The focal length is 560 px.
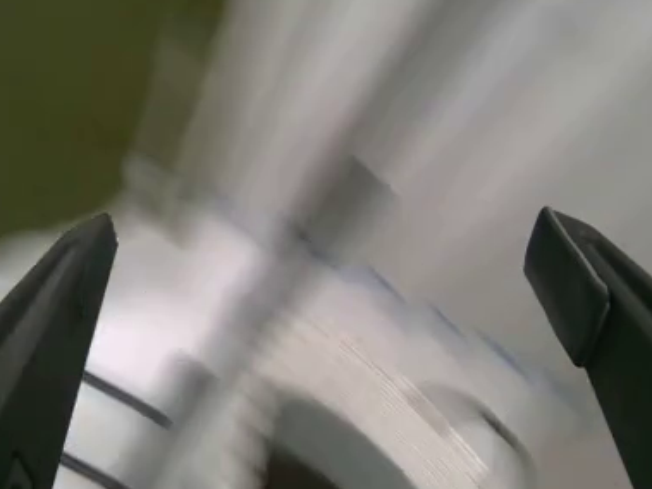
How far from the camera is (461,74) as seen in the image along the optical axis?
1067mm

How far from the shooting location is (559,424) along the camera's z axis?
4.376 feet

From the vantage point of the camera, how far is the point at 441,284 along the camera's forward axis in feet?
4.71

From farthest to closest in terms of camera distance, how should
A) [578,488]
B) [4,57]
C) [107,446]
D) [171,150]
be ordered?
[578,488]
[107,446]
[171,150]
[4,57]

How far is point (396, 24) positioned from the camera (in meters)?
1.01

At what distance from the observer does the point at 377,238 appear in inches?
54.56

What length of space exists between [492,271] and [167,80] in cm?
99.7

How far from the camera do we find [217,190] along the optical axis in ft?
4.40

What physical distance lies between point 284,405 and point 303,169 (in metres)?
0.60

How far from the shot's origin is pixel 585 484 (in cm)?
119.5

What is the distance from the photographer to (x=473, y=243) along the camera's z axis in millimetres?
1319

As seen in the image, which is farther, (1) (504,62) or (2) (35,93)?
(1) (504,62)

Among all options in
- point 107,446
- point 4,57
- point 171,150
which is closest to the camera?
point 4,57

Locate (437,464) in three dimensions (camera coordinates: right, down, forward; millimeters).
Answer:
(149, 297, 761)

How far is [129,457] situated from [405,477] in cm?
47.1

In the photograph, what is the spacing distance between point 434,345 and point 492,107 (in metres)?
0.64

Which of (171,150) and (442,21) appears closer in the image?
(171,150)

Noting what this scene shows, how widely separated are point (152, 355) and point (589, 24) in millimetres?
991

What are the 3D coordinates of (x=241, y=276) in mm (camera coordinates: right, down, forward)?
(-200, 75, 1290)

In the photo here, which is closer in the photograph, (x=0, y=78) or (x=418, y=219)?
(x=0, y=78)

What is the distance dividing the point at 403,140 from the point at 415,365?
560 millimetres

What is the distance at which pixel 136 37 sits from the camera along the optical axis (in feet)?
1.74

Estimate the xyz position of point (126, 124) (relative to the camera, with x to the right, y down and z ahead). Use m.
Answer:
(-0.226, -0.135, 0.610)
